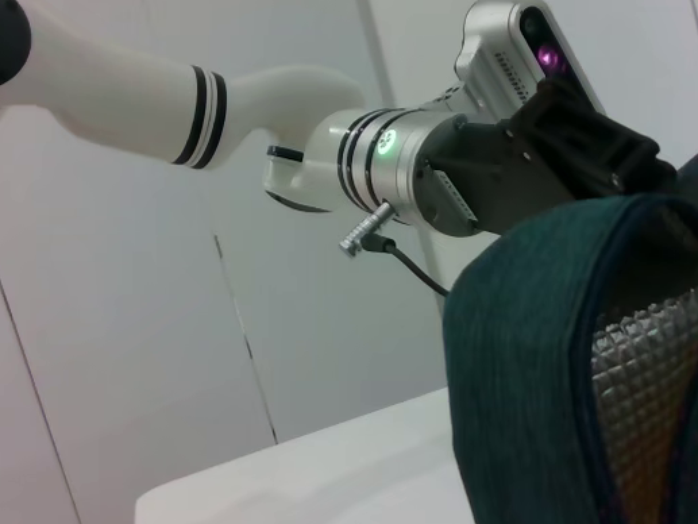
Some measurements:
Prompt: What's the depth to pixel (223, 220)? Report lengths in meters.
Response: 1.43 metres

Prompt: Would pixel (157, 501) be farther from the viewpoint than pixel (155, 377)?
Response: no

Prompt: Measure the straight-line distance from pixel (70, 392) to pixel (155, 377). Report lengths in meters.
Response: 0.14 metres

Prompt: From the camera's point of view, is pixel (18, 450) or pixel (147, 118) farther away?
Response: pixel (18, 450)

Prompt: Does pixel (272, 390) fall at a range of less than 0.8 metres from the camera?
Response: no

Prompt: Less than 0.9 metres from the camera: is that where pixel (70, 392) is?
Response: no

